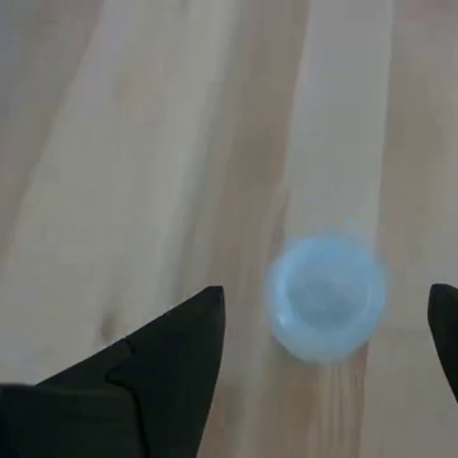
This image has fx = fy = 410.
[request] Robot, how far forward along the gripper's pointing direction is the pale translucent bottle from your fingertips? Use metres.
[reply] 0.050
